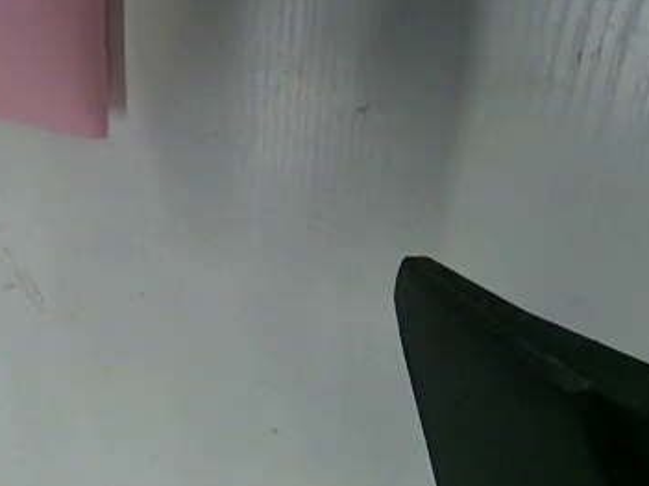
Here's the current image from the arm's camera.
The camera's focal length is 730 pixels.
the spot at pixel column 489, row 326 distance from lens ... 10.9 cm
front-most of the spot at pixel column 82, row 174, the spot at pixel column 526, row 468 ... The spot at pixel column 526, row 468
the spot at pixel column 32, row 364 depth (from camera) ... 26.9 cm
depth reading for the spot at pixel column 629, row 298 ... 21.5 cm
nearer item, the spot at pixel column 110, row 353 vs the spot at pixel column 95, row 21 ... The spot at pixel column 95, row 21
